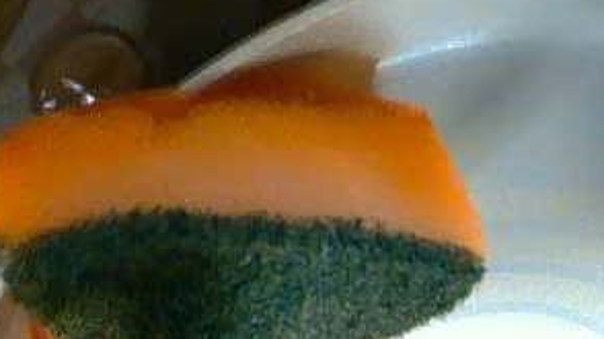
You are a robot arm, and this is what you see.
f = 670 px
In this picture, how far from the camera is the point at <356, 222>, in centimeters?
~7.5 cm.
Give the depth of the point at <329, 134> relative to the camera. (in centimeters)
~7.9 cm.
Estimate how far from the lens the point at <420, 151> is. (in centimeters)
~8.5 cm.
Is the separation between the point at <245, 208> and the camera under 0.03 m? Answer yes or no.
No.
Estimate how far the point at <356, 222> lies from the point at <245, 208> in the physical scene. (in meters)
~0.012 m.
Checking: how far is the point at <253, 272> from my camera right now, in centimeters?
~7.4 cm.
